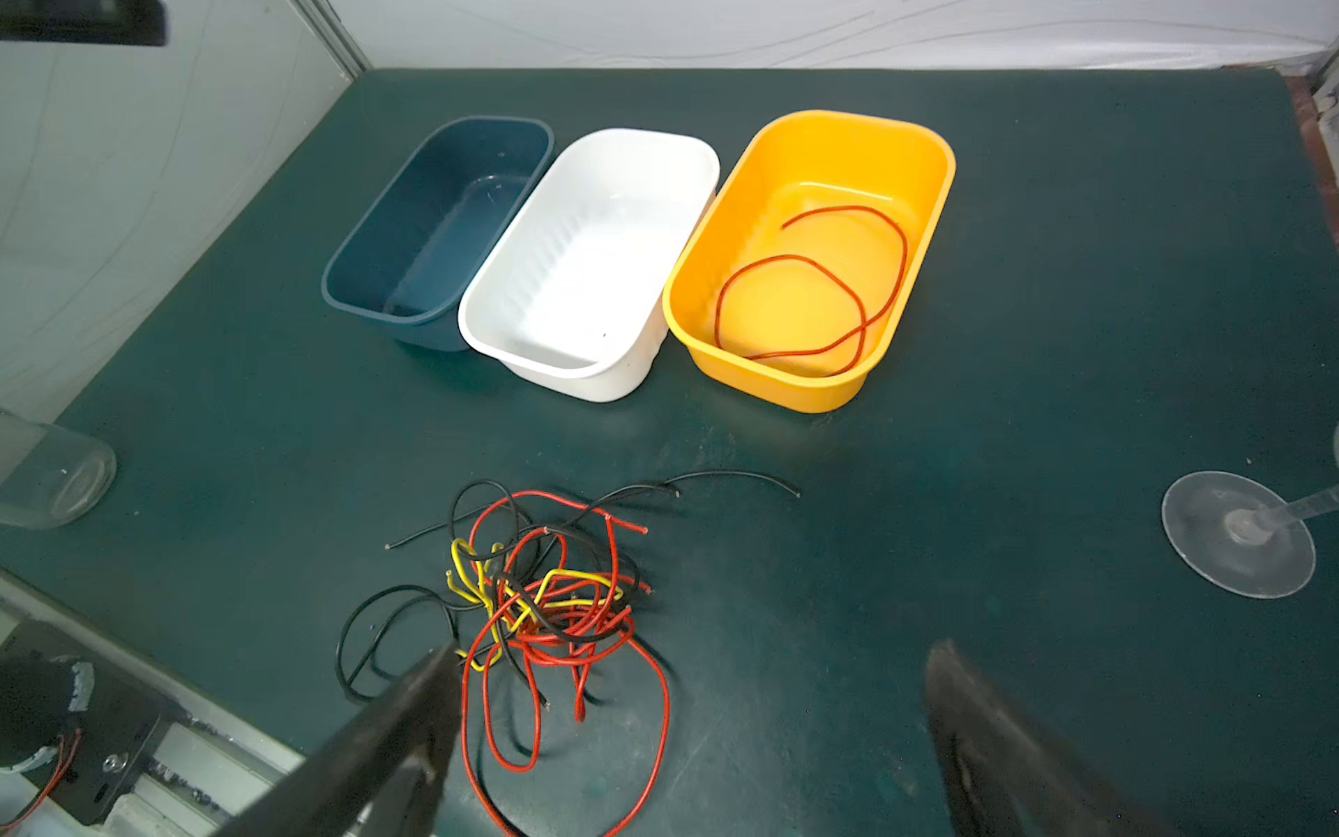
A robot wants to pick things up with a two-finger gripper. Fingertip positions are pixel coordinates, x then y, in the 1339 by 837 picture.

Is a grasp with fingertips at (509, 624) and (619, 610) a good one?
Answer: No

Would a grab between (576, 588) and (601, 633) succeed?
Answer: No

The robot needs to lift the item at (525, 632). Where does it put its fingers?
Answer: [[518, 684], [598, 556]]

